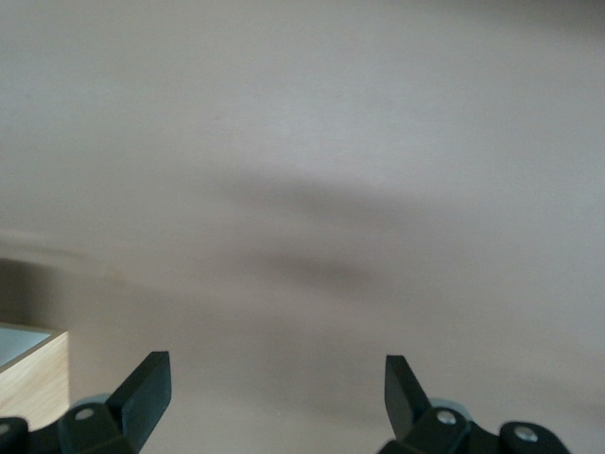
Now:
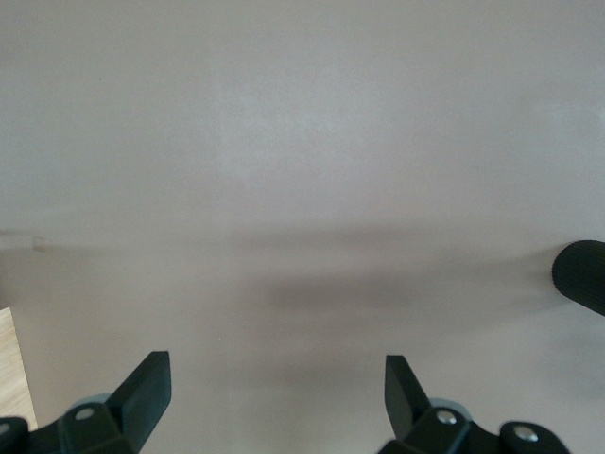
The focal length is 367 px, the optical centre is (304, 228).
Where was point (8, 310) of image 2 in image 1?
[65, 335]
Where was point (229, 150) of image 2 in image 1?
[342, 225]
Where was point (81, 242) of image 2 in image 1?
[157, 284]
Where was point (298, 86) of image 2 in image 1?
[437, 173]
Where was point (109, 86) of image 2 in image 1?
[226, 127]
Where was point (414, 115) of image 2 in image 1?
[557, 233]
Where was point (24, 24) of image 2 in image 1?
[150, 42]
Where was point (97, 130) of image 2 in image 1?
[202, 171]
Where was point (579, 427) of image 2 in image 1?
out of view
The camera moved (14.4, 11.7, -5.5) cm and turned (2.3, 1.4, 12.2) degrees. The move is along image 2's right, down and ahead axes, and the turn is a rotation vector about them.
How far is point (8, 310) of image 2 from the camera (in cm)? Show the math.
In image 1: (65, 335)
Lens distortion: small
With the camera's turn undone = (65, 335) rotated by (-2.3, -1.4, -12.2) degrees = (79, 404)
Disparity in y = 404 - 310 = 94 px
Pixels from centre = 404 - 228 = 176 px
Depth = (focal length · move down - pixels from centre · move ahead) / disparity = (367 · 11.7 - 176 · (-5.5)) / 94 = (4293.9 - (-968)) / 94 = 5261.9 / 94 = 56.0 cm
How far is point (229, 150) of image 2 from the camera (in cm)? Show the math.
In image 1: (342, 225)
Lens distortion: small
With the camera's turn undone = (342, 225) rotated by (-2.3, -1.4, -12.2) degrees = (333, 233)
Disparity in x = 333 - 229 = 104 px
Pixels from centre = 333 - 304 = 29 px
Depth = (focal length · move right - pixels from centre · move ahead) / disparity = (367 · 14.4 - 29 · (-5.5)) / 104 = (5284.8 - (-159.5)) / 104 = 5444.3 / 104 = 52.3 cm
